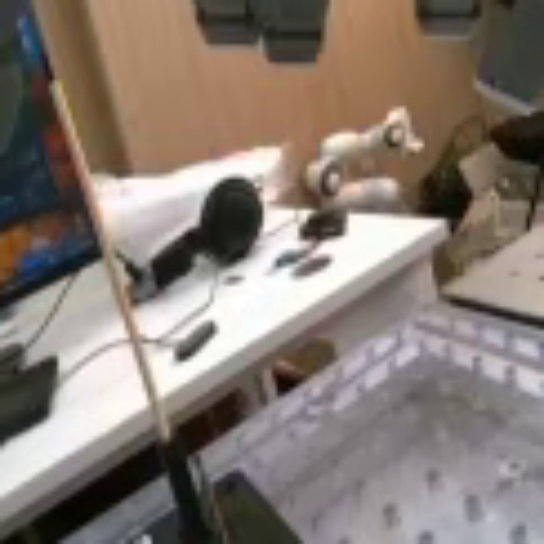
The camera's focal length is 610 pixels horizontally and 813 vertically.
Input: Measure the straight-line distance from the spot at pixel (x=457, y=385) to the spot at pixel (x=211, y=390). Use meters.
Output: around 0.388 meters
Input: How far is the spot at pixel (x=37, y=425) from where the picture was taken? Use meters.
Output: around 0.724 meters
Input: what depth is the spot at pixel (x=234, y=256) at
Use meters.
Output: around 1.013 meters
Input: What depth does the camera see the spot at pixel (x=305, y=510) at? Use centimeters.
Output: around 29.6 centimeters
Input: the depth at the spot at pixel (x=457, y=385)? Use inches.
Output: around 13.4 inches
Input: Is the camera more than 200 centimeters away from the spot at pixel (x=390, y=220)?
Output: nope
